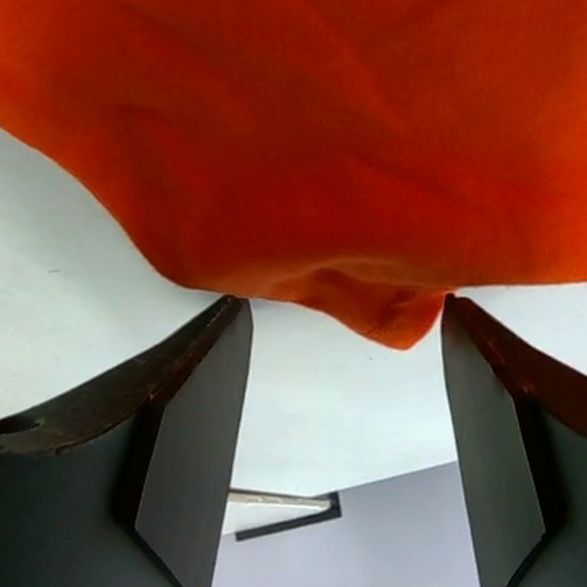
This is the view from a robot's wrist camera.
How far the fingers are from the cloth at pixel (368, 74) (inches)? A rough figure will do. Answer in JSON.
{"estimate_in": 3}
